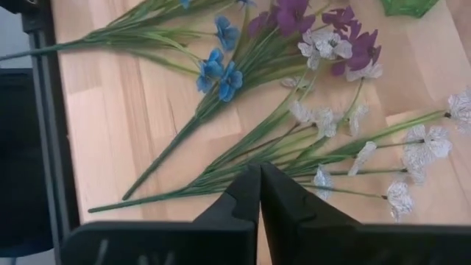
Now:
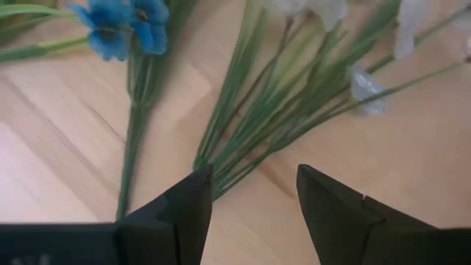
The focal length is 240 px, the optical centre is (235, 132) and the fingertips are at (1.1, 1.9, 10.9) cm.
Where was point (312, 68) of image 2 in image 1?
[302, 151]
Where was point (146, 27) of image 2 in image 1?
[227, 86]
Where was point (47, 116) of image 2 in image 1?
[145, 95]
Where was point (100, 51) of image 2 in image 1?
[198, 86]
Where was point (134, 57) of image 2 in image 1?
[210, 94]
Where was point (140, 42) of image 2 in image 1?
[219, 90]
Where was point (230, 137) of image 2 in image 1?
[235, 164]
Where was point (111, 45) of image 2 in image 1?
[204, 84]
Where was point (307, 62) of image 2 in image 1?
[300, 147]
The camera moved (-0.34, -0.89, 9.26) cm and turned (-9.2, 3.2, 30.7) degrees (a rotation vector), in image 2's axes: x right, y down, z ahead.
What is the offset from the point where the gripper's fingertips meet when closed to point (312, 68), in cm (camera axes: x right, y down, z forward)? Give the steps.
Same point in image 1: (302, 151)
Lens distortion: small
Corrected for the turn = (302, 151) rotated by (9.2, -3.2, -30.7) degrees = (279, 81)
Shift in x = 279 - 312 = -33 px
Pixels from centre = 279 - 235 = 44 px
Depth = (focal length * move right - pixels from centre * move ahead) / shift = (240 * (-0.34) - 44 * 9.26) / (-33) = (-81.6 - 407.44) / (-33) = -489.04 / (-33) = 14.8 cm
Right of the camera = (x - centre x) * depth / focal length = (312 - 235) * 14.8 / 240 = 4.7 cm
Down from the camera = (y - centre y) * depth / focal length = (68 - 132) * 14.8 / 240 = -3.9 cm
Offset = (right, down, depth) - fingertips = (4.7, -3.9, 14.8) - (1.1, 1.9, 10.9) = (3.6, -5.8, 3.9) cm
Would the fingertips close on that exact spot? no
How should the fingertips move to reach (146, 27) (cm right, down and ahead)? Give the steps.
Same point in image 1: (227, 86)
Lens distortion: small
Corrected for the turn = (227, 86) rotated by (9.2, -3.2, -30.7) degrees = (180, 61)
Shift in x = 180 - 146 = 34 px
Pixels from centre = 180 - 235 = -55 px
Depth = (focal length * move right - pixels from centre * move ahead) / shift = (240 * (-0.34) - (-55) * 9.26) / 34 = (-81.6 - (-509.3)) / 34 = 427.7 / 34 = 12.6 cm
Right of the camera = (x - centre x) * depth / focal length = (146 - 235) * 12.6 / 240 = -4.7 cm
Down from the camera = (y - centre y) * depth / focal length = (27 - 132) * 12.6 / 240 = -5.5 cm
Offset = (right, down, depth) - fingertips = (-4.7, -5.5, 12.6) - (1.1, 1.9, 10.9) = (-5.8, -7.4, 1.7) cm
Would the fingertips close on that exact spot? no
